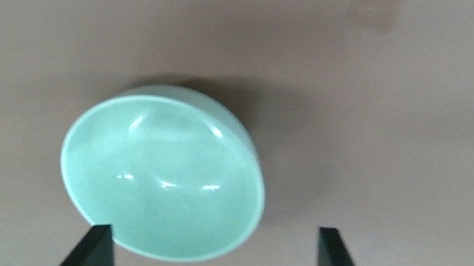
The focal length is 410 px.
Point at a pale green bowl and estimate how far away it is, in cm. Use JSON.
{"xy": [159, 163], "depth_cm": 28.7}
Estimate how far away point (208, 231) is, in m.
0.266
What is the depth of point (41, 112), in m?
0.303
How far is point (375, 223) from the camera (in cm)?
31.0
